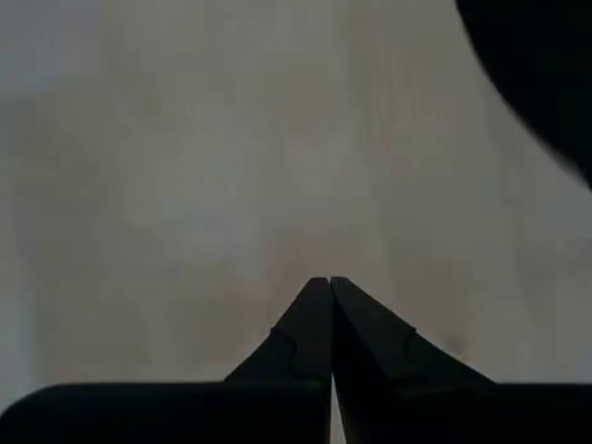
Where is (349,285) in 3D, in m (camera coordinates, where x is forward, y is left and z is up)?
(0.102, -0.013, -0.015)

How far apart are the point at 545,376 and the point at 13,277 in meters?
0.190

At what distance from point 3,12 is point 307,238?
5.57 inches

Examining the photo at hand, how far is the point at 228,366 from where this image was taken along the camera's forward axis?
147 millimetres

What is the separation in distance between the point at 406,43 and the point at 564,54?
54 mm

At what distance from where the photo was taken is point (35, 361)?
5.87 inches

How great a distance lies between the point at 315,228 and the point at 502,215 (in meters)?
0.064

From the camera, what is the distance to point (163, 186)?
0.150 m

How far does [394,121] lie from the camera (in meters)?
0.148

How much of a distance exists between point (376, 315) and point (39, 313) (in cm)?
12.8

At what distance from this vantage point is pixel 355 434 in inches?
3.12

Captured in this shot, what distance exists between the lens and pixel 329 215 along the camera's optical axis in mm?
148

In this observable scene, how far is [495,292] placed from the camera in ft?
0.473

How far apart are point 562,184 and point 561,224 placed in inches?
0.54

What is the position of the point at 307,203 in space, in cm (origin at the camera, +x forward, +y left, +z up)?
(14.8, -0.4, 0.6)

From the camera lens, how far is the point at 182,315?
14.8 cm

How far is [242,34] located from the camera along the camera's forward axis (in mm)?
151

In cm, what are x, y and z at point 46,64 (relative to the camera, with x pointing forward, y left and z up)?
(15.3, 9.2, 5.8)
